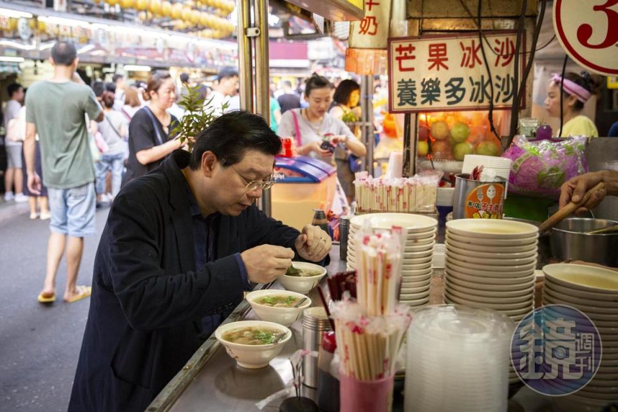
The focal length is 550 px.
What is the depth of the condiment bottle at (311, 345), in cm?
148.7
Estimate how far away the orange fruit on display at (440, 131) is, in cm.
402.7
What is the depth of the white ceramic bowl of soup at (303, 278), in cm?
221.5
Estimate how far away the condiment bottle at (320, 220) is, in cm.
297.1
